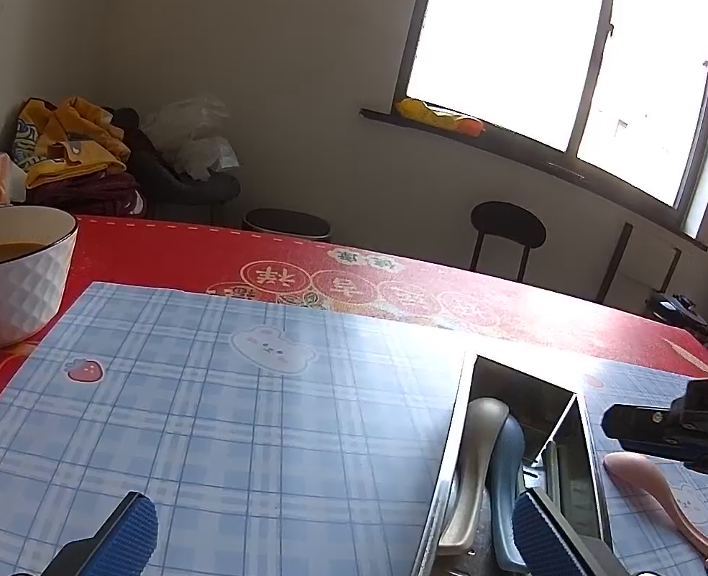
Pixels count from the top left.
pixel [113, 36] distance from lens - 38.9 inches.
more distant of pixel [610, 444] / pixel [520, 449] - Pixel [610, 444].
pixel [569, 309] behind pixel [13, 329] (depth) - 14.2 inches.
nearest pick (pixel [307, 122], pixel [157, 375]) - Pixel [157, 375].
